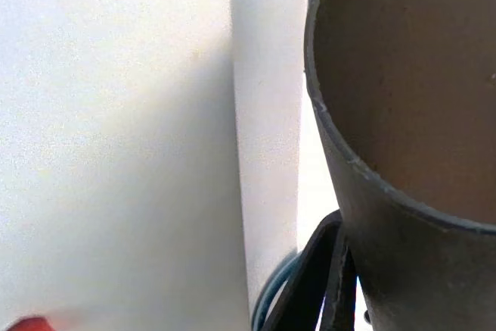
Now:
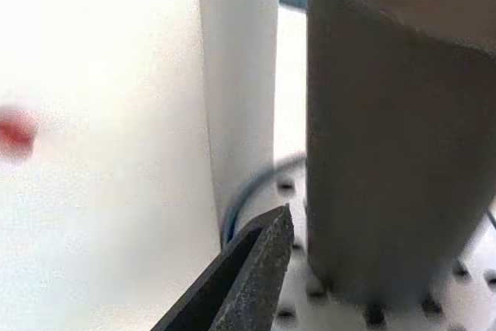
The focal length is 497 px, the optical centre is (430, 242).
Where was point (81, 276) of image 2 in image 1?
out of view
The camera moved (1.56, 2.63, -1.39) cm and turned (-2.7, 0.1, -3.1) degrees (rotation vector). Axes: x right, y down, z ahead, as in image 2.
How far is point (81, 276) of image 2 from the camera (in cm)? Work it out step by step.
Same point in image 1: out of view, so can't triangulate
Estimated depth ≈ 12.0 cm
